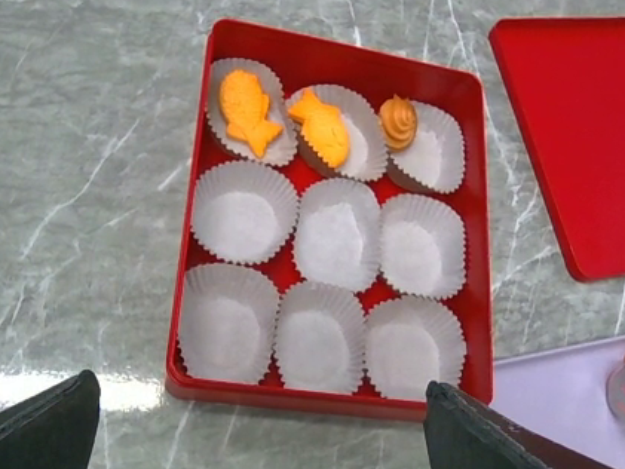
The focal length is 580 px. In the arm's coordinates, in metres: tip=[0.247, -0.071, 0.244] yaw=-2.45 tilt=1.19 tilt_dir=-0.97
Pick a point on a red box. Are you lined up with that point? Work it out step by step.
Red box: pixel (303, 60)
Spot straight below the gripper: (187, 456)
Gap right in the image ≈ 0.060 m
Gap up in the image ≈ 0.275 m
Image right, in the arm's axes = (cos(yaw), sin(yaw)) = (cos(-2.45), sin(-2.45)) = (-0.770, -0.638)
Image up, in the arm's axes = (-sin(yaw), cos(yaw)) = (0.638, -0.770)
Move = gap right · image right + gap up · image up = 0.060 · (-0.770, -0.638) + 0.275 · (0.638, -0.770) = (0.129, -0.250) m
New position = tip + move = (0.247, -0.071) + (0.129, -0.250) = (0.376, -0.321) m
Distance to move = √(0.129² + (-0.250)²) = 0.281 m
Lined up (within 0.02 m)? 0.281 ≥ 0.02, so no
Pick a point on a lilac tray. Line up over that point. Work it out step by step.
Lilac tray: pixel (550, 392)
Spot straight below the gripper: (187, 456)
Gap right in the image ≈ 0.264 m
Gap up in the image ≈ 0.054 m
Image right, in the arm's axes = (cos(yaw), sin(yaw)) = (cos(-2.45), sin(-2.45)) = (-0.770, -0.638)
Image up, in the arm's axes = (-sin(yaw), cos(yaw)) = (0.638, -0.770)
Move = gap right · image right + gap up · image up = 0.264 · (-0.770, -0.638) + 0.054 · (0.638, -0.770) = (-0.169, -0.210) m
New position = tip + move = (0.247, -0.071) + (-0.169, -0.210) = (0.078, -0.281) m
Distance to move = √((-0.169)² + (-0.210)²) = 0.270 m
Lined up before moving (within 0.02 m)? 0.270 ≥ 0.02, so no
